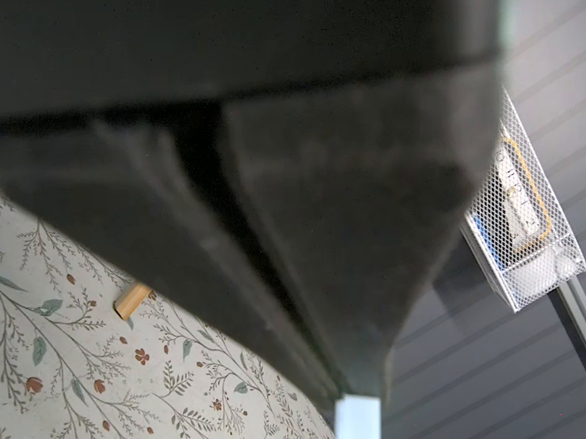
What's the range from the camera to the spot at pixel x=129, y=425, in inches? Answer in JSON.
=> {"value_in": 14}
How far back from the lens is the spot at pixel x=490, y=360, in inches? Answer in JSON.
=> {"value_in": 26}
How far does the spot at pixel x=511, y=314 lie from the point of view of this shot, in inches? Answer in JSON.
=> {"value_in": 25}
Would the spot at pixel x=199, y=362 be more than 8 in from the camera in this shot? Answer in JSON.
=> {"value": true}
If I'm looking through this camera, how far away is the spot at pixel x=514, y=134, in inches? Answer in JSON.
=> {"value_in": 21}
